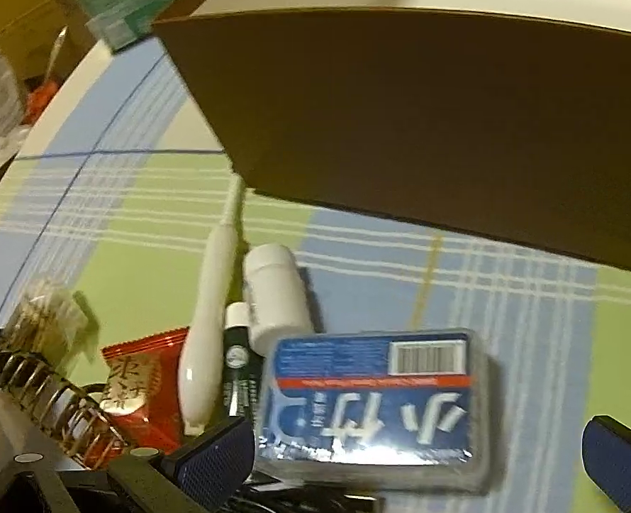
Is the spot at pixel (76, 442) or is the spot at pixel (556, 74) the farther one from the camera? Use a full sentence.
In this photo, of the spot at pixel (76, 442) and the spot at pixel (556, 74), the more distant one is the spot at pixel (76, 442).
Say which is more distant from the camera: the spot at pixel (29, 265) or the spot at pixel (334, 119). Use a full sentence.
Looking at the spot at pixel (29, 265) and the spot at pixel (334, 119), the one further back is the spot at pixel (29, 265).
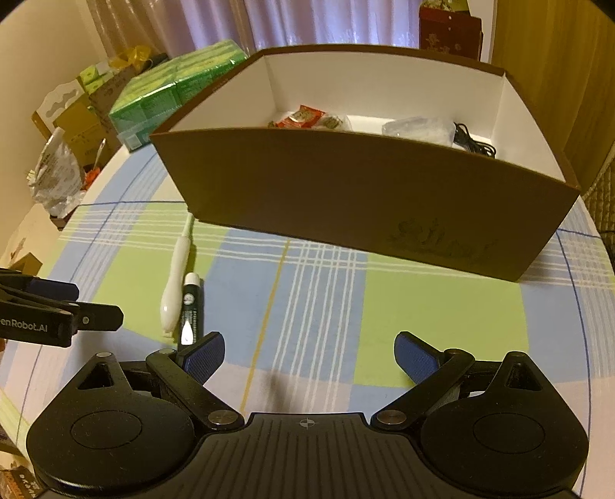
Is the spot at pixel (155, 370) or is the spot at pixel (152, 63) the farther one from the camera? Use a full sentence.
In this photo, of the spot at pixel (155, 370) and the spot at pixel (152, 63), the more distant one is the spot at pixel (152, 63).
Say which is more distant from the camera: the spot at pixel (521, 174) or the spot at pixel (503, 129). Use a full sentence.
Looking at the spot at pixel (521, 174) and the spot at pixel (503, 129), the one further back is the spot at pixel (503, 129).
